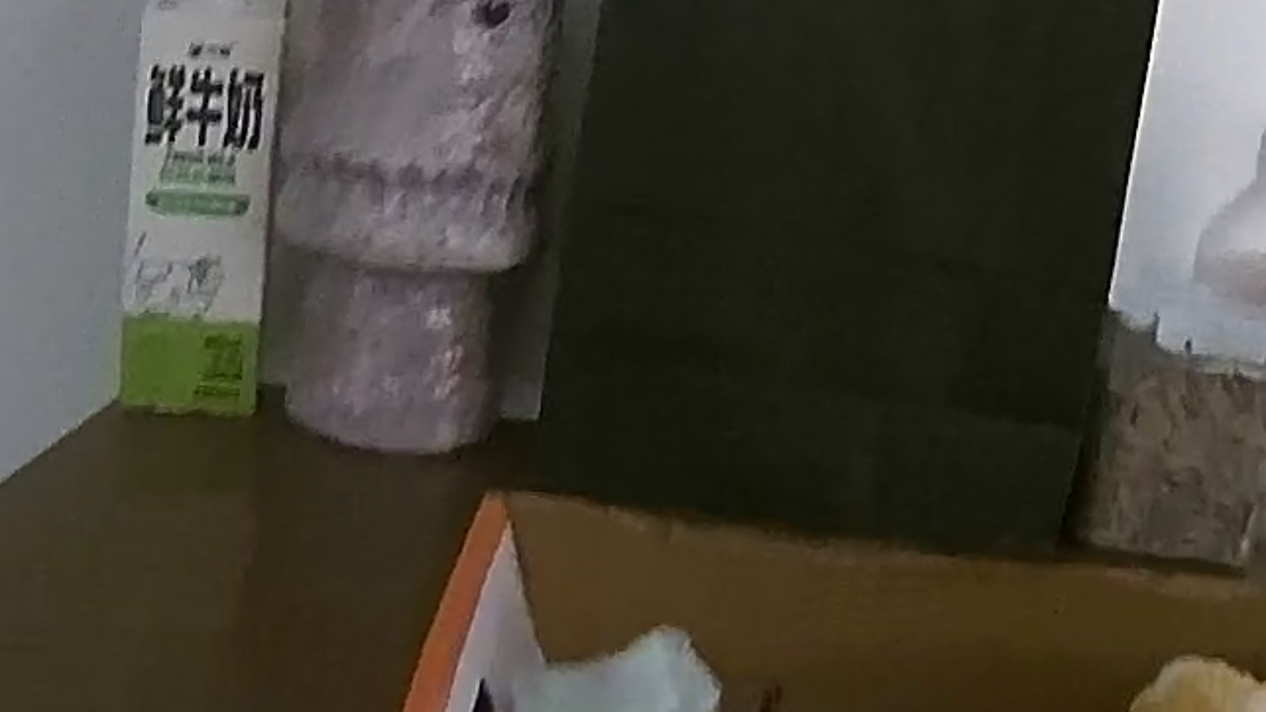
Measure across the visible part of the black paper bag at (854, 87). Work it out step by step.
Real size ≈ 25.1 cm
Edges: (596, 44), (1135, 134)
Size in pixels = sqrt((1135 - 596)^2 + (134 - 44)^2) = 546 px
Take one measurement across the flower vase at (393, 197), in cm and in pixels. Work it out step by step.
Real size ≈ 12.9 cm
Edges: (275, 185), (537, 212)
Size in pixels = sqrt((537 - 275)^2 + (212 - 185)^2) = 263 px
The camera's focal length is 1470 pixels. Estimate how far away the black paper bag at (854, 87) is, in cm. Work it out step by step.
Depth = focal length * real size / size in pixels = 1470 * 25.1 / 546 = 67.6 cm
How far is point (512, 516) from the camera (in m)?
0.47
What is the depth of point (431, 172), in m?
0.66
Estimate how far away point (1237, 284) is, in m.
0.78
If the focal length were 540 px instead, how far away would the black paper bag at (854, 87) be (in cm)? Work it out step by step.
Depth = focal length * real size / size in pixels = 540 * 25.1 / 546 = 24.8 cm
